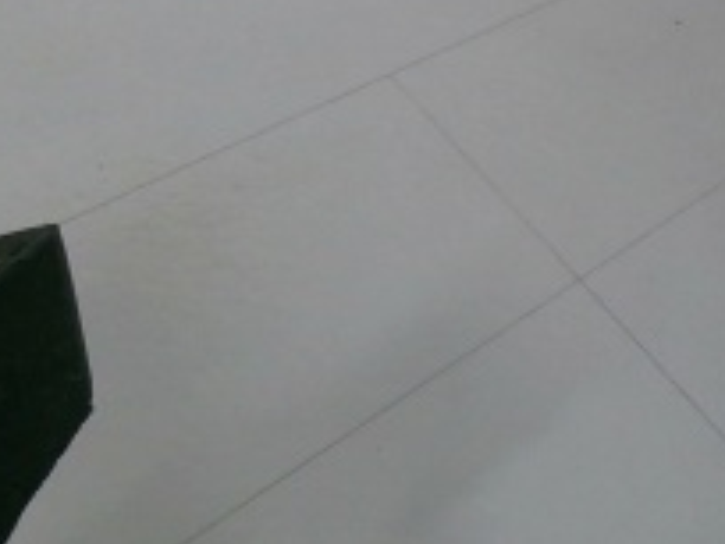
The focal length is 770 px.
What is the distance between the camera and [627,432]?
0.197 metres

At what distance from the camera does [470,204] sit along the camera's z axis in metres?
0.232

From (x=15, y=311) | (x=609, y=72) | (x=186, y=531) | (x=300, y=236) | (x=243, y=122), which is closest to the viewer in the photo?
(x=15, y=311)

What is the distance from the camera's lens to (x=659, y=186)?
241 mm

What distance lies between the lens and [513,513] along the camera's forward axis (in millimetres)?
183

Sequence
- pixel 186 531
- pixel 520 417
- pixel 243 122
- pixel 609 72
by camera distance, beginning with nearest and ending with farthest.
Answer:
pixel 186 531 < pixel 520 417 < pixel 243 122 < pixel 609 72

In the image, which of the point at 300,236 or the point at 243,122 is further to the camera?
the point at 243,122

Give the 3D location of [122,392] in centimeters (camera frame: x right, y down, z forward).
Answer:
(-5.9, 3.0, 19.3)

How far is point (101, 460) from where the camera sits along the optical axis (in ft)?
0.603

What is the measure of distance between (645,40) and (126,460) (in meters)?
0.223

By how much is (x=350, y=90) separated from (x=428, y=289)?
76mm

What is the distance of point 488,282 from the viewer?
21.8cm

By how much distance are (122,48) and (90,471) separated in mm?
137

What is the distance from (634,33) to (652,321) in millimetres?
119

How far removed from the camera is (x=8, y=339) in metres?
0.077

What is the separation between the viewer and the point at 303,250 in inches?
8.62

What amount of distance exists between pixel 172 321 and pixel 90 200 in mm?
45

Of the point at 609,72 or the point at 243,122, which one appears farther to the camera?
the point at 609,72

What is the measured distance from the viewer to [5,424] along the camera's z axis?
0.076 m

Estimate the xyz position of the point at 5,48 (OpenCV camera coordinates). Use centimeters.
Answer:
(-10.9, -6.8, 24.9)

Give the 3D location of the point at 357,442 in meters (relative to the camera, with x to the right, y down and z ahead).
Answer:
(-0.001, 0.042, 0.190)

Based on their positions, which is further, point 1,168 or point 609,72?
point 609,72

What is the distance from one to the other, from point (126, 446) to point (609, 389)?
0.409 feet
